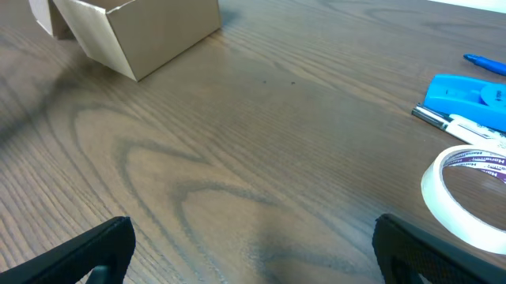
- Do I correct left or right to get aligned with the blue pen?
- Right.
- Which is more near to the fingers, the tape roll or the box at pixel column 132, row 34?
- The tape roll.
- What vertical offset, in the gripper frame, lies between the blue pen and the gripper's approach axis (m)?
- Up: 0.025 metres.
- Report the distance the blue pen lies ahead of the fingertips along the gripper's heading. Use m.
- 0.279 metres.
